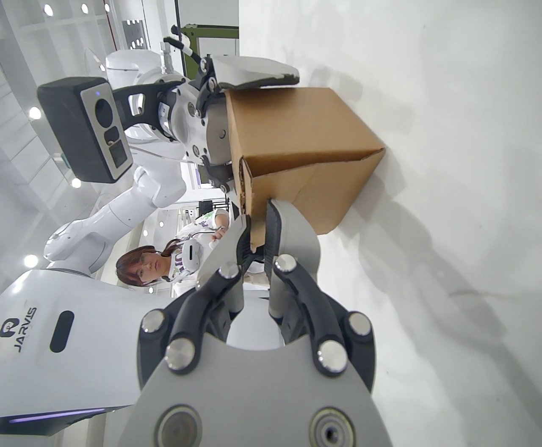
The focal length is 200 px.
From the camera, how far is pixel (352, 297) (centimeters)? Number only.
16.4
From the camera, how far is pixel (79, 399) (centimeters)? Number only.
28.6
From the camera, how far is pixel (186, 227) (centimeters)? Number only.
108.9
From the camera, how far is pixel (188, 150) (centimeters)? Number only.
21.0
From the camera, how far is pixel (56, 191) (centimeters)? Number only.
387.5
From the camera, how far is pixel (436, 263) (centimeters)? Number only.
8.8
